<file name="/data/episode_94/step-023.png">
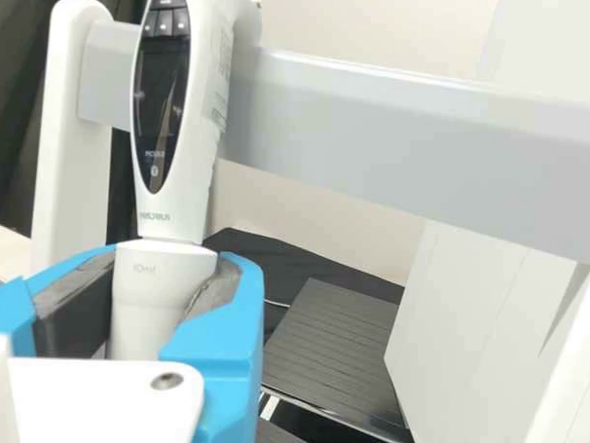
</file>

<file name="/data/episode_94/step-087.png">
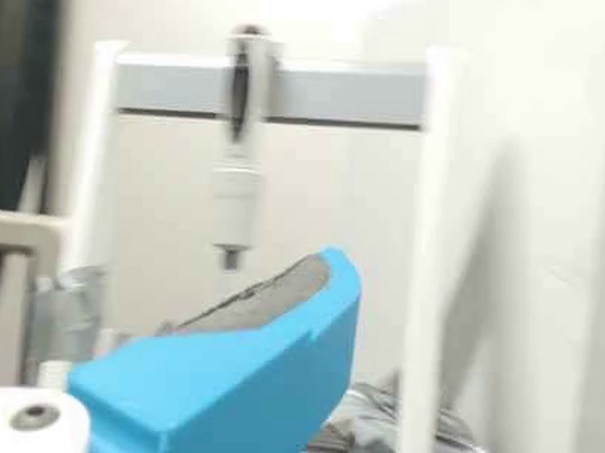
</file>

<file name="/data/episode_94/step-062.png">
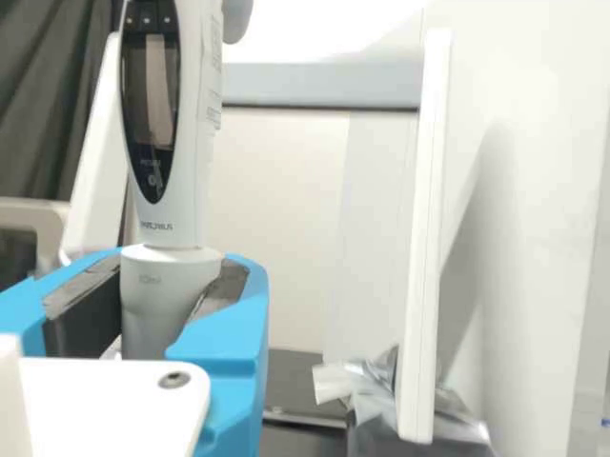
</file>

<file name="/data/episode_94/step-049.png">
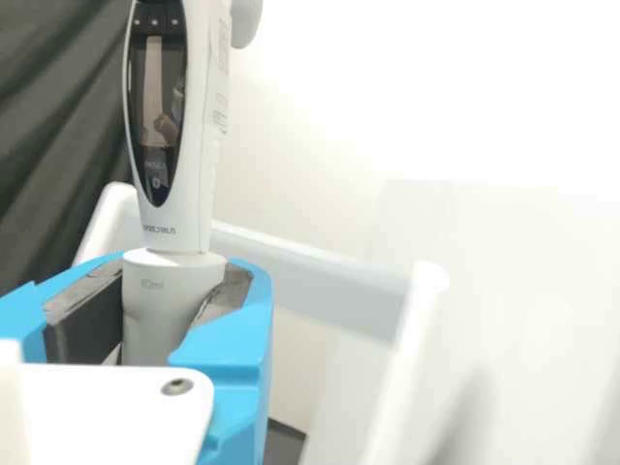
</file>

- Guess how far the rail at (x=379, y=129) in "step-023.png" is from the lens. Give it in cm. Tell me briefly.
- Close to 16.9 cm.
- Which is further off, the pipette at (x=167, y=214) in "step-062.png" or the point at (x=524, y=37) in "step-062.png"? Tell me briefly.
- The point at (x=524, y=37) in "step-062.png", by depth.
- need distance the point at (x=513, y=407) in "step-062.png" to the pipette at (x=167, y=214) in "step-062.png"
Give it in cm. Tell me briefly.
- Looks like 30.6 cm.
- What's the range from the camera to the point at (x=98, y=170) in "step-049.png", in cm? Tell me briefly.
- Roughly 108.9 cm.
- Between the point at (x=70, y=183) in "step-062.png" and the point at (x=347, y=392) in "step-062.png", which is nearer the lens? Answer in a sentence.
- That would be the point at (x=347, y=392) in "step-062.png".
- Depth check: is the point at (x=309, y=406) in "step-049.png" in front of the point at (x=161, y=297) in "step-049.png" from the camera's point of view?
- no
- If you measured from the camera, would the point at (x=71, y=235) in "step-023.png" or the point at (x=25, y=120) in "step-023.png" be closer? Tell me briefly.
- the point at (x=71, y=235) in "step-023.png"
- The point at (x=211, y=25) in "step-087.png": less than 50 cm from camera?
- no
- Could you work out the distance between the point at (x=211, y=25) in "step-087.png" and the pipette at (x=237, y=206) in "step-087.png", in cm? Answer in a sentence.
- My estimate is 93.5 cm.
